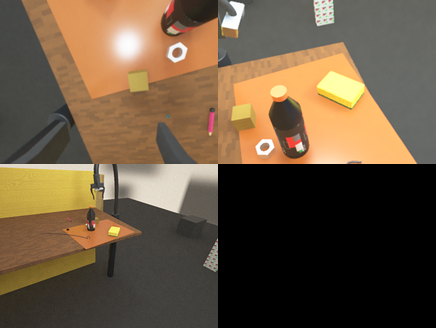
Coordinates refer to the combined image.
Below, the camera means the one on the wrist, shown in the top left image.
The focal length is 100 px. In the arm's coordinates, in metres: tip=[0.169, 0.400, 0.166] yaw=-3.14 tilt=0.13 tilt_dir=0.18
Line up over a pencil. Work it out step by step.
Pencil: pixel (211, 120)
Spot straight below the gripper: (128, 81)
Gap right in the image ≈ 0.244 m
Gap up in the image ≈ -0.122 m
Image right, in the arm's axes = (cos(yaw), sin(yaw)) = (cos(-3.14), sin(-3.14)) = (-1.000, -0.002)
Image up, in the arm's axes = (-sin(yaw), cos(yaw)) = (0.002, -1.000)
Move = gap right × image right + gap up × image up = 0.244 × (-1.000, -0.002) + (-0.122) × (0.002, -1.000) = (-0.244, 0.122) m
Target = tip + move = (0.169, 0.400) + (-0.244, 0.122) = (-0.075, 0.522) m
Length of the move = √((-0.244)² + 0.122²) = 0.273 m
Lined up before moving (within 0.02 m)? 0.273 ≥ 0.02, so no
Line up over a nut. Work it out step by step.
Nut: pixel (181, 53)
Spot straight below the gripper: (128, 81)
Gap right in the image ≈ 0.124 m
Gap up in the image ≈ 0.064 m
Image right, in the arm's axes = (cos(yaw), sin(yaw)) = (cos(-3.14), sin(-3.14)) = (-1.000, -0.002)
Image up, in the arm's axes = (-sin(yaw), cos(yaw)) = (0.002, -1.000)
Move = gap right × image right + gap up × image up = 0.124 × (-1.000, -0.002) + 0.064 × (0.002, -1.000) = (-0.124, -0.064) m
Target = tip + move = (0.169, 0.400) + (-0.124, -0.064) = (0.045, 0.336) m
Length of the move = √((-0.124)² + (-0.064)²) = 0.140 m
Lined up before moving (within 0.02 m)? 0.140 ≥ 0.02, so no
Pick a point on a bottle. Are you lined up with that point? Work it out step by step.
Bottle: pixel (195, 12)
Spot straight below the gripper: (128, 81)
Gap right in the image ≈ 0.084 m
Gap up in the image ≈ 0.108 m
Image right, in the arm's axes = (cos(yaw), sin(yaw)) = (cos(-3.14), sin(-3.14)) = (-1.000, -0.002)
Image up, in the arm's axes = (-sin(yaw), cos(yaw)) = (0.002, -1.000)
Move = gap right × image right + gap up × image up = 0.084 × (-1.000, -0.002) + 0.108 × (0.002, -1.000) = (-0.084, -0.108) m
Target = tip + move = (0.169, 0.400) + (-0.084, -0.108) = (0.085, 0.292) m
Length of the move = √((-0.084)² + (-0.108)²) = 0.137 m
Lined up (within 0.02 m)? 0.137 ≥ 0.02, so no
